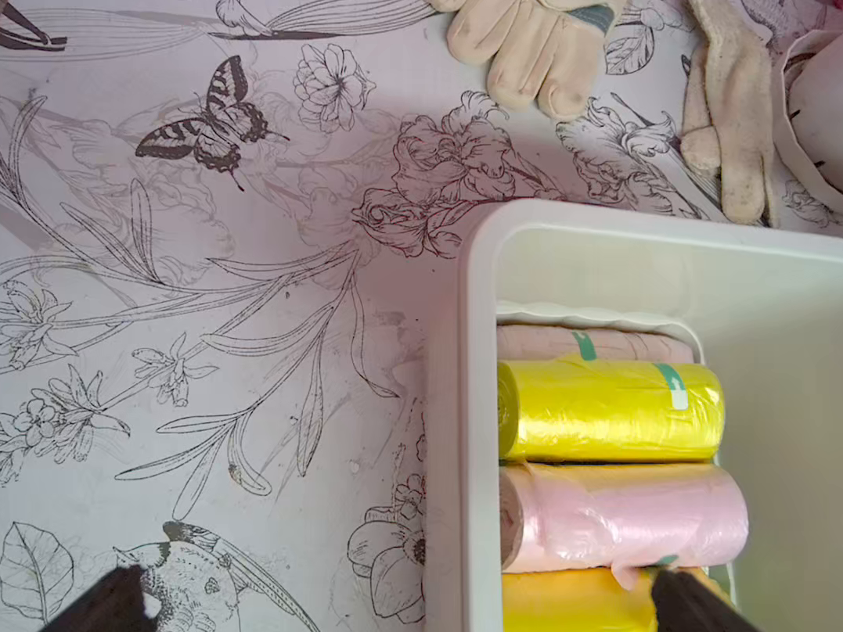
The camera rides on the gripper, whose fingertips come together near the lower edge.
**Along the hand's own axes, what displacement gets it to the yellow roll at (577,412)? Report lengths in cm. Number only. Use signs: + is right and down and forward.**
8.5, 7.3, 14.6

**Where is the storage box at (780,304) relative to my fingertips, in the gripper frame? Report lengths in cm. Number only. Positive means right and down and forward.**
19.9, 3.7, 18.5

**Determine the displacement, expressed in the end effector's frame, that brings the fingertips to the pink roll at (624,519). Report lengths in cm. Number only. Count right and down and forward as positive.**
10.2, 10.6, 11.3

